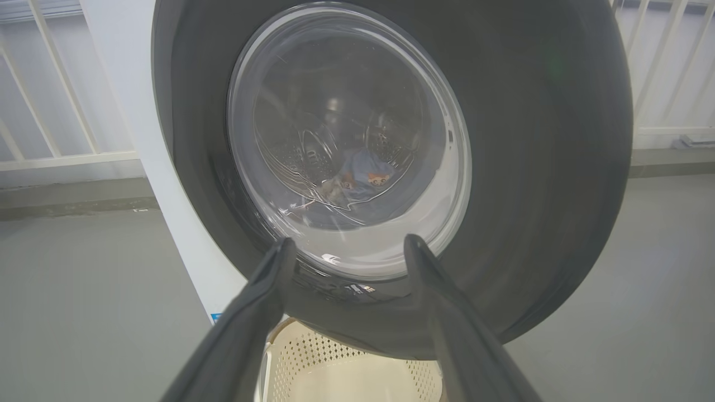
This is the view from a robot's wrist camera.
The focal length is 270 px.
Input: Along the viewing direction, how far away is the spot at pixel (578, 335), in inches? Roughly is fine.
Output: 23 inches
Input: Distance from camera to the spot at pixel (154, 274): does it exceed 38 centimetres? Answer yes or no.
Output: yes
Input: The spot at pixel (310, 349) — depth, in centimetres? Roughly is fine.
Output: 54 centimetres
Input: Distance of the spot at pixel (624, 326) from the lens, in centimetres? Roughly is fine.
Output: 59 centimetres
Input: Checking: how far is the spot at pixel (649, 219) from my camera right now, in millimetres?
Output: 982 millimetres
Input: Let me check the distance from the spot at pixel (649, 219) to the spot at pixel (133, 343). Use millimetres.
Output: 1689 millimetres
